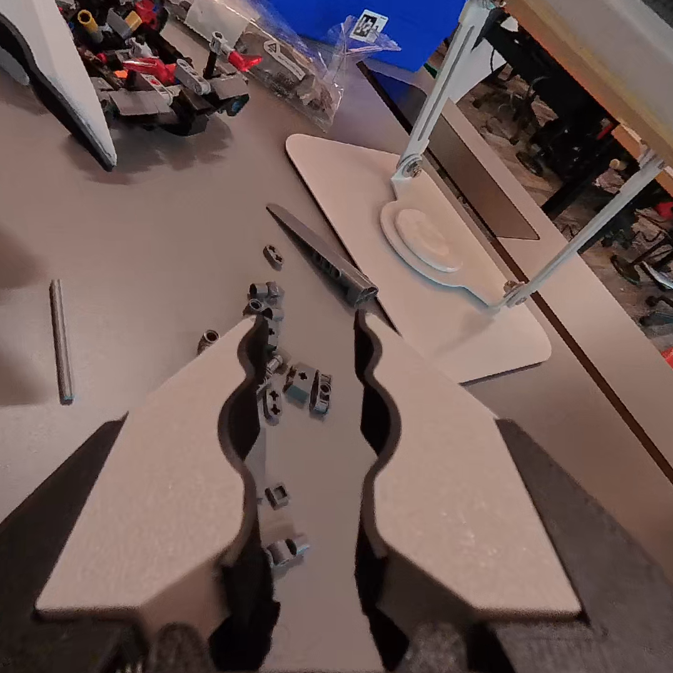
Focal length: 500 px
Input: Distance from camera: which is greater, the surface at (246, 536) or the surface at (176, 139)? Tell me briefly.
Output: That's the surface at (176, 139).
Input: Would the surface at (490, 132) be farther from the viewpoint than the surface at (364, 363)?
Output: Yep
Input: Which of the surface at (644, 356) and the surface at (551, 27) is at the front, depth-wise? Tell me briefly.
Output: Pretty sure it's the surface at (551, 27).
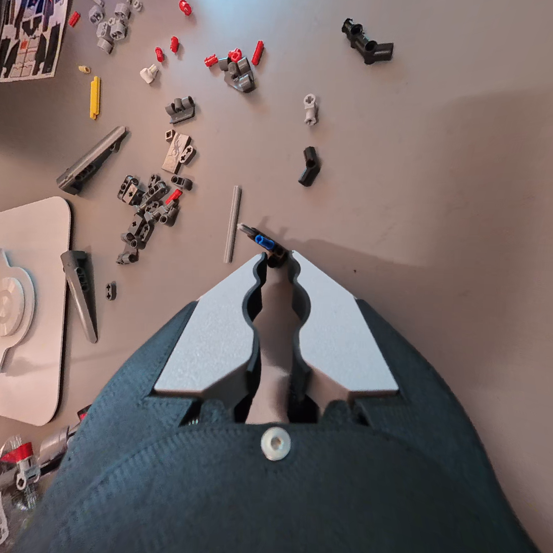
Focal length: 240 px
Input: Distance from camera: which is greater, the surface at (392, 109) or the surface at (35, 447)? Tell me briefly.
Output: That's the surface at (35, 447).
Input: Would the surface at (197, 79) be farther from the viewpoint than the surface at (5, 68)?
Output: Nope
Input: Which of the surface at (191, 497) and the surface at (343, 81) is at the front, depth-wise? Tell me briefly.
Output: Pretty sure it's the surface at (191, 497).
